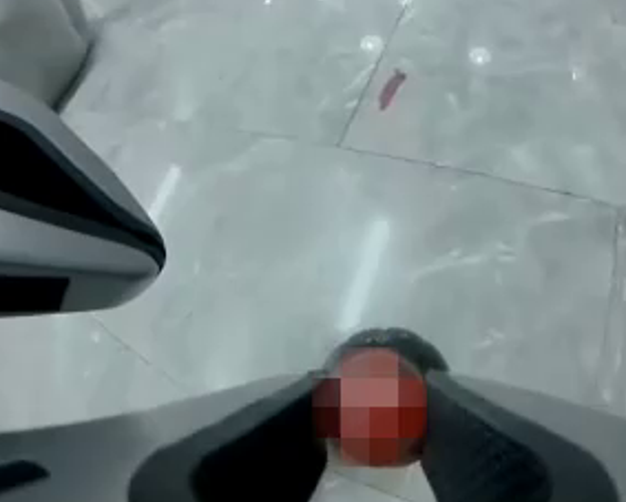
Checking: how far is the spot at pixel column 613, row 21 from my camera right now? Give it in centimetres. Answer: Around 38.3 centimetres.
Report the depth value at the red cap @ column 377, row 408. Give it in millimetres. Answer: Around 100 millimetres.
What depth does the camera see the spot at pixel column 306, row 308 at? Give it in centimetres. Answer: Around 42.7 centimetres.
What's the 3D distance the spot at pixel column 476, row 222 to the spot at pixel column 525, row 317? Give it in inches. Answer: Around 5.1 inches.
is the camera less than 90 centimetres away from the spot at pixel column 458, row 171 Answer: Yes.
